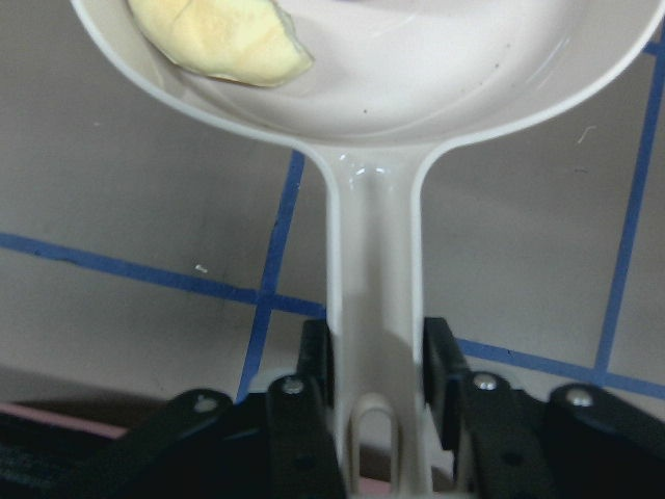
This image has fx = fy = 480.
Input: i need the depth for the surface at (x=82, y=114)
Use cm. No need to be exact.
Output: about 33 cm
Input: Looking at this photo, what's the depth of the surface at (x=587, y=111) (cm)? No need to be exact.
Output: about 37 cm
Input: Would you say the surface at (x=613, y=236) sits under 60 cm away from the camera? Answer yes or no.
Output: yes
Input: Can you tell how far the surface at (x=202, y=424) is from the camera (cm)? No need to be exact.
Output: about 10 cm
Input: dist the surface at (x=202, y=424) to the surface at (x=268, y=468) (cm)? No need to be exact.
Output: about 2 cm
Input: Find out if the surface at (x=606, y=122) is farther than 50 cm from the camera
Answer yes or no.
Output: no
